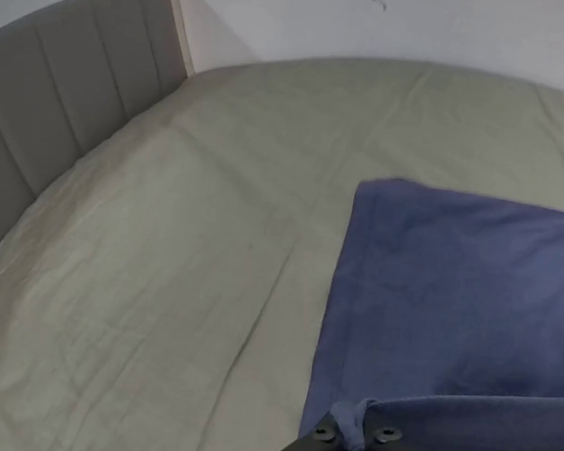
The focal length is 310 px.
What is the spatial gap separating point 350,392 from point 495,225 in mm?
191

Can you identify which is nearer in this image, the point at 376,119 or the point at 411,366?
the point at 411,366

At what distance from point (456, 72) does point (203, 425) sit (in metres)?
0.852

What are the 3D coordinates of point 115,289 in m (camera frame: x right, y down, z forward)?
(-0.157, 0.052, 0.262)

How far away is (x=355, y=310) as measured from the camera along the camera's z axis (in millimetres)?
196

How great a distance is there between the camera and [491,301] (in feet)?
0.565

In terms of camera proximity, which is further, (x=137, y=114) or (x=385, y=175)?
(x=137, y=114)

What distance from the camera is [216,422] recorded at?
6.28 inches

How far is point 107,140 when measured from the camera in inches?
24.60

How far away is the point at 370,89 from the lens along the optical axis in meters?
0.545

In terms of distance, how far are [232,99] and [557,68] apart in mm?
875

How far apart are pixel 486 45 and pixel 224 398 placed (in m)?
0.960

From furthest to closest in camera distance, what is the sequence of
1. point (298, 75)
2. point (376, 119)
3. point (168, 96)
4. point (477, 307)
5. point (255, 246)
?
1. point (168, 96)
2. point (298, 75)
3. point (376, 119)
4. point (255, 246)
5. point (477, 307)

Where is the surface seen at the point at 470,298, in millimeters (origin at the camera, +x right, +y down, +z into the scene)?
(127, 47, 179)

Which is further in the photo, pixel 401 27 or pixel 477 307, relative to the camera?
pixel 401 27

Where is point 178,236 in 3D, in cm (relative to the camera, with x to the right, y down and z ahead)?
(-10.1, 0.8, 29.8)

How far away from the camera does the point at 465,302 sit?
178 mm

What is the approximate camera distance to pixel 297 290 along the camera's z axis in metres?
0.221

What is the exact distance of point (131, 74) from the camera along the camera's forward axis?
0.701 meters

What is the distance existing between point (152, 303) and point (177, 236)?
0.254 feet

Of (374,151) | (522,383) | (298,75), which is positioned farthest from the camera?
(298,75)

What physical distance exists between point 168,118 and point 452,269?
0.600 meters

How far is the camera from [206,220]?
307mm
